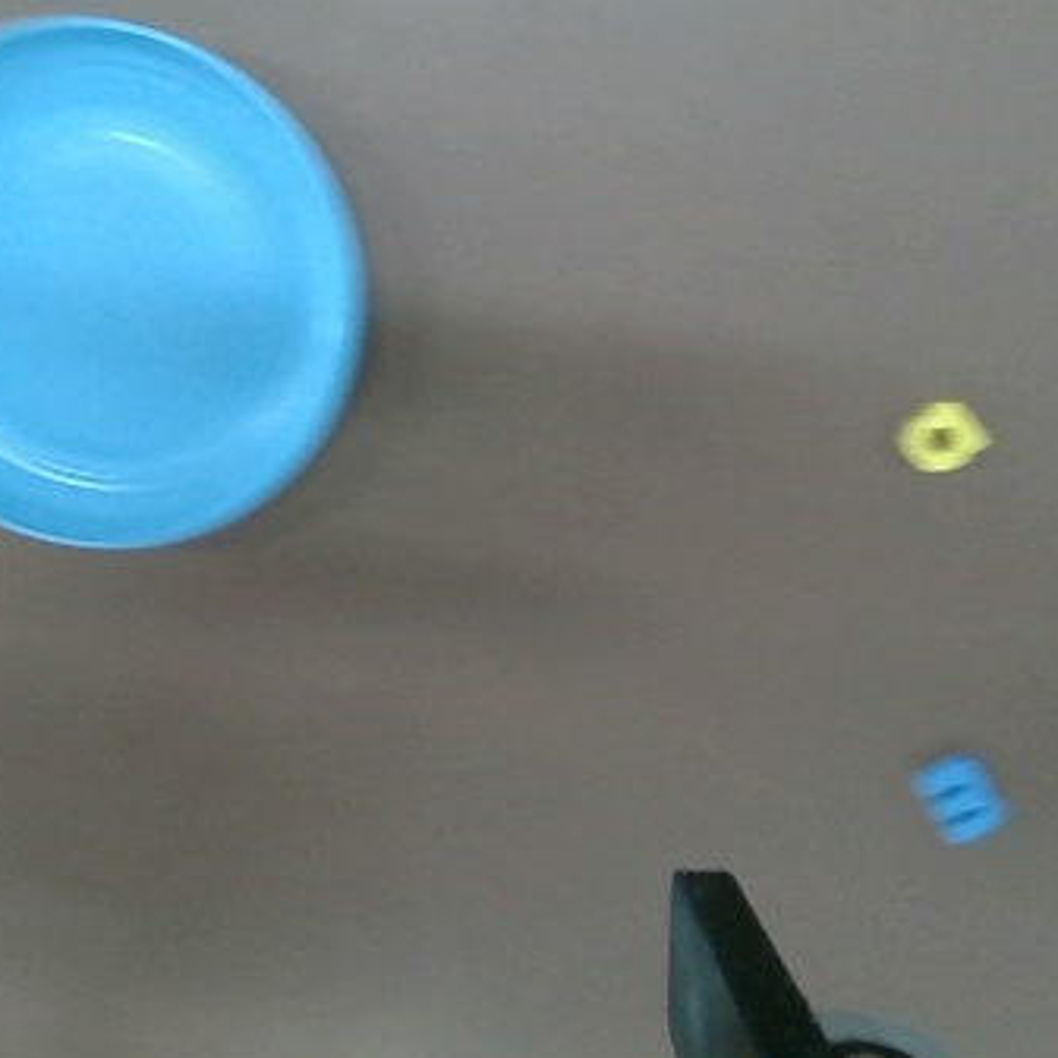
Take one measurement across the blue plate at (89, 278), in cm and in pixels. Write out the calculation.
Real size ≈ 19.5 cm
Edges: (91, 20), (91, 546)
Apparent size = 546 - 20 = 526 px
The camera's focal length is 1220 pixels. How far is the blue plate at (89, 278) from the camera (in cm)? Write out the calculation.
Distance from the camera = focal length × real size / apparent size = 1220 × 19.5 / 526 = 45.2 cm
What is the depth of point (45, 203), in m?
0.461
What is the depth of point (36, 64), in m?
0.442
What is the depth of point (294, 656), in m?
0.514
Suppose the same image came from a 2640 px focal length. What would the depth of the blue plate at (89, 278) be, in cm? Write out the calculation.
Distance from the camera = focal length × real size / apparent size = 2640 × 19.5 / 526 = 97.9 cm
